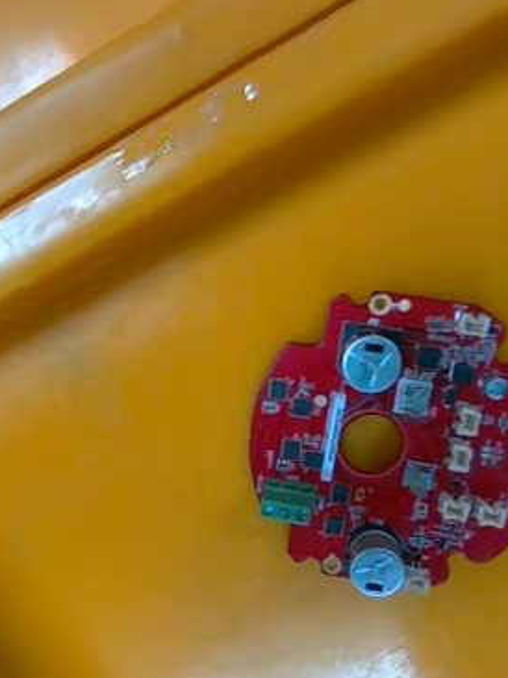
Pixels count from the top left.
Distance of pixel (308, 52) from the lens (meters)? 0.149m
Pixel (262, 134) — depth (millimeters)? 151mm
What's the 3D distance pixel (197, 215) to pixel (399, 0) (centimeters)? 8.5cm
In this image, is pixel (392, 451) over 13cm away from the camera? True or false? true
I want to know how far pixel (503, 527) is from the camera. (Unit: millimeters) 222mm
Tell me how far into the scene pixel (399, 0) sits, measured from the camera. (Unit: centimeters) 14.8cm
